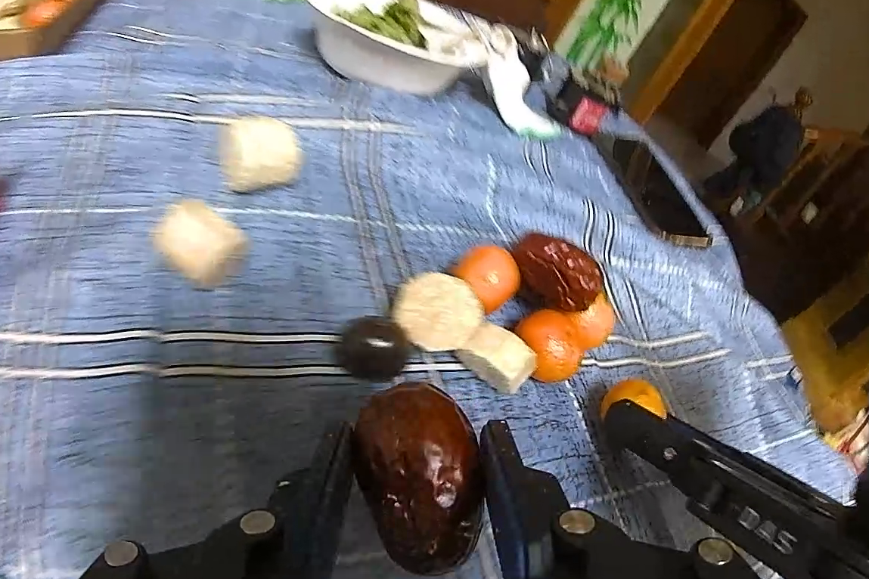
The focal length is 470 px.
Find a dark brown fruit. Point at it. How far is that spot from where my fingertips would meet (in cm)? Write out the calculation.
Where the fingertips would meet: at (416, 432), depth ≈ 13.1 cm
Dark brown fruit: at (420, 476), depth ≈ 10.0 cm
Ahead = object depth - fingertip depth = 10.0 - 13.1 = -3.1 cm
Right of the fingertips ≈ 0.1 cm
Down from the fingertips ≈ 0.2 cm
Total distance = √(ahead² + right² + down²) = √((-3.1)² + 0.1² + 0.2²) = 3.1 cm
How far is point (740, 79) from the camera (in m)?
3.325
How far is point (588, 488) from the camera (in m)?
0.185
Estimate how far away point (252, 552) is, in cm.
6.9
